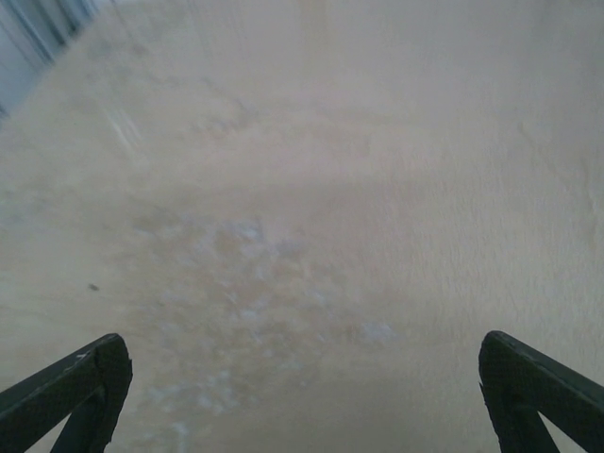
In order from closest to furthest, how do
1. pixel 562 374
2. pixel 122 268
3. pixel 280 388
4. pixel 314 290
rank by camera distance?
pixel 562 374 → pixel 280 388 → pixel 314 290 → pixel 122 268

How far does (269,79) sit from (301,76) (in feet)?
0.080

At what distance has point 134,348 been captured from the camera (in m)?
0.156

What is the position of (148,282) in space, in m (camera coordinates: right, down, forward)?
(-0.072, 0.028, 0.176)

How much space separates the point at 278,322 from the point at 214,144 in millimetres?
130

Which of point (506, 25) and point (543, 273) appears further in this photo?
point (506, 25)

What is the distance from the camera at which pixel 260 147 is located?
0.225 meters

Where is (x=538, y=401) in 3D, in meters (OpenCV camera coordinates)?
(0.047, 0.035, 0.071)

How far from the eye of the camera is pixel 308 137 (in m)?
0.224

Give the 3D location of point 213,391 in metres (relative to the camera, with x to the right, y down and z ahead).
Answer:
(-0.032, 0.064, 0.139)

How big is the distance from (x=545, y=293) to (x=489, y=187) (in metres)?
0.058

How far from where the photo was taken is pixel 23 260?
0.198 metres

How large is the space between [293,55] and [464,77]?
0.129m

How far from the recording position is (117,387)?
9.5cm

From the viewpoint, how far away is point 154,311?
165 mm

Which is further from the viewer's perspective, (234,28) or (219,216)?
(234,28)

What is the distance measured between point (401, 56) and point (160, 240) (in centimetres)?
20.9

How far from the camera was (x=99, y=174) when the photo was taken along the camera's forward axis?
0.235 m

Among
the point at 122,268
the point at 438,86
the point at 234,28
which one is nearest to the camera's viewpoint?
the point at 122,268

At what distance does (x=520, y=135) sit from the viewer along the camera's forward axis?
0.197 m

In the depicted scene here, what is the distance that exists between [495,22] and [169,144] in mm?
257

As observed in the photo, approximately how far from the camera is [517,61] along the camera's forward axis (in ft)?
0.783

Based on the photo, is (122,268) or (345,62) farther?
(345,62)
